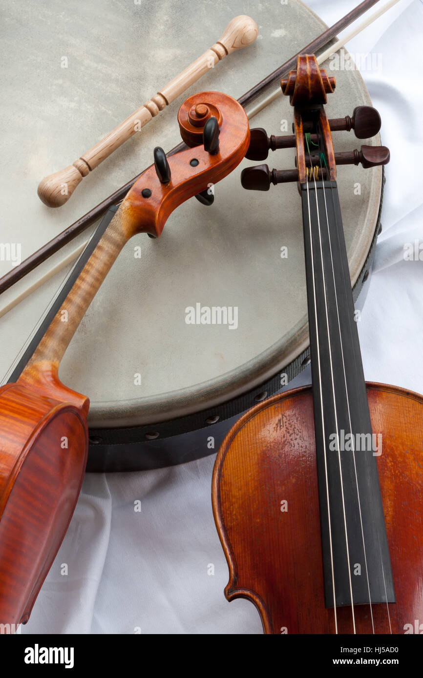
How far does the violin string at (333, 397) lie from the point of view of this shot? Use centimeters. Answer in JSON. Answer: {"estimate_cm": 54.9}
